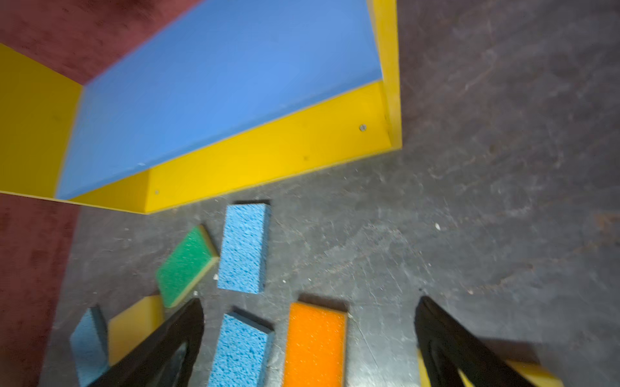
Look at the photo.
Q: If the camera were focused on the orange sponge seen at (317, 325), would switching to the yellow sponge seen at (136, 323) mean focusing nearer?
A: No
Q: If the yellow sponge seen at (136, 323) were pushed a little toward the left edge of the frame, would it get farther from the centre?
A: Yes
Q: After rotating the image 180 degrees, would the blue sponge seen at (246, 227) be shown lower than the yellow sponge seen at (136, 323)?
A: Yes
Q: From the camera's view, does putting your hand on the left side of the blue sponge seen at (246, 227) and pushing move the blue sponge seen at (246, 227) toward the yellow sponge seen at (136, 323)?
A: No
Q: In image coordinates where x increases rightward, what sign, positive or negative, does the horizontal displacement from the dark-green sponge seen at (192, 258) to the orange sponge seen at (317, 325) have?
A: Positive
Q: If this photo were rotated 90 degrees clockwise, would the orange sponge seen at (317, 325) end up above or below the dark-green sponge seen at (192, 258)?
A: Below
